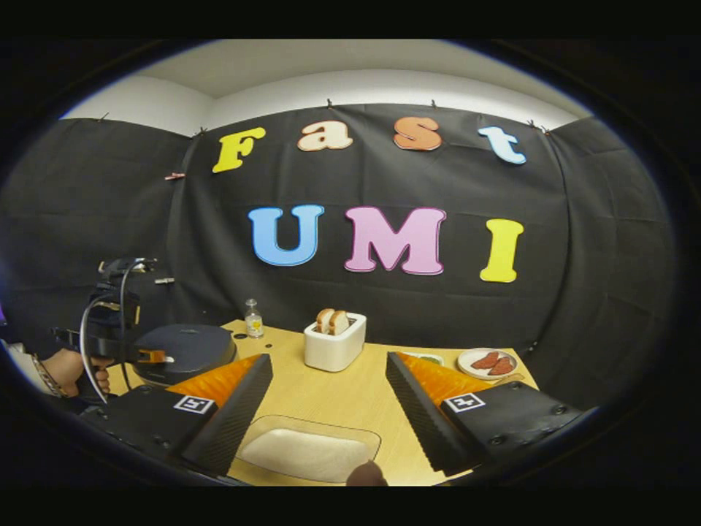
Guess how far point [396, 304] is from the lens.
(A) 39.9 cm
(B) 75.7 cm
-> B
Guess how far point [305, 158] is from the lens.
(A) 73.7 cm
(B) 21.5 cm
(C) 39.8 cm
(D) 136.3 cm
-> A
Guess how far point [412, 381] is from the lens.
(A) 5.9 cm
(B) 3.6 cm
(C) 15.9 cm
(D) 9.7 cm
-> D
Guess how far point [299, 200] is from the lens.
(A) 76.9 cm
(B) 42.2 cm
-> A
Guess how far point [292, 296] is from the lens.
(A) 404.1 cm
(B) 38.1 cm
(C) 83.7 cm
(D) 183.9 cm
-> C
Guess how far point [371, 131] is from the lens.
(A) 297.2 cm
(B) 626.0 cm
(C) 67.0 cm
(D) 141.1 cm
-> C
